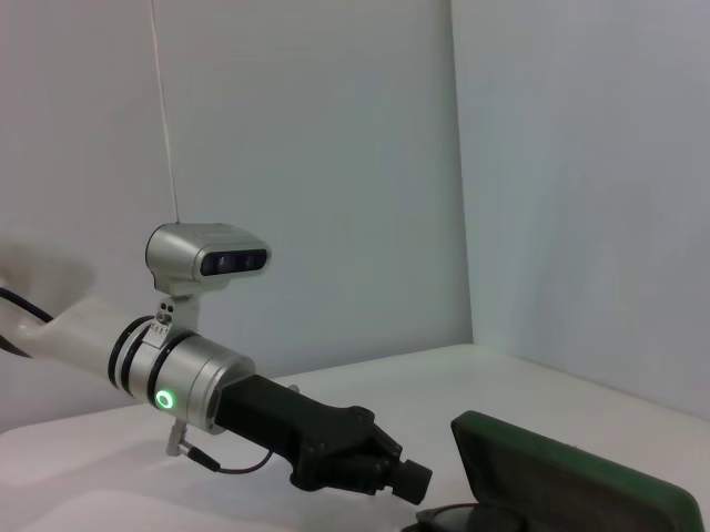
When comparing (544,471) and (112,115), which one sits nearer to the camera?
(544,471)

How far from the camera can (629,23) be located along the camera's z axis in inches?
24.28

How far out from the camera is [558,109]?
0.714 m

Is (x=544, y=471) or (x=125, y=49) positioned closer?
(x=544, y=471)

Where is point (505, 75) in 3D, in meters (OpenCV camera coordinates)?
(0.166, -0.224, 0.787)

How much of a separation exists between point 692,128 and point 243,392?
430 mm

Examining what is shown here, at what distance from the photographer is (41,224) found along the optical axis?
2.425 feet

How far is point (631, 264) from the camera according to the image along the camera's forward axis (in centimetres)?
65.4

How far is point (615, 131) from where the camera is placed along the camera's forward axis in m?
0.650

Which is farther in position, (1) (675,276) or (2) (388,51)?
(2) (388,51)

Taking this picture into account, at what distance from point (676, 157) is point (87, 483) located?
58.0cm

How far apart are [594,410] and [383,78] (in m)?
0.474

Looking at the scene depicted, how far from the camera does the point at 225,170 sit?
31.52 inches

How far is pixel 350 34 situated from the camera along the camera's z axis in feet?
2.722

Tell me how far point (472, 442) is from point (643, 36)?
41.5 cm

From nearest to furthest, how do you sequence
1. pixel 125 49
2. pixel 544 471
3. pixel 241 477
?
pixel 544 471, pixel 241 477, pixel 125 49

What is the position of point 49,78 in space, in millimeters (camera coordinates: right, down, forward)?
(-325, -197, 705)

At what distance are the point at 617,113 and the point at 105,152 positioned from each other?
1.756ft

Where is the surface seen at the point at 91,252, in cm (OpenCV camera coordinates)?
(-30.5, -1.8, 76.3)

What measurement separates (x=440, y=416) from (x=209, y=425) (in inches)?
11.71

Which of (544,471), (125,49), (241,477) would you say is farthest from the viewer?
(125,49)

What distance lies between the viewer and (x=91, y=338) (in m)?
0.463

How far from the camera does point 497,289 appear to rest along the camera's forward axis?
0.861 meters
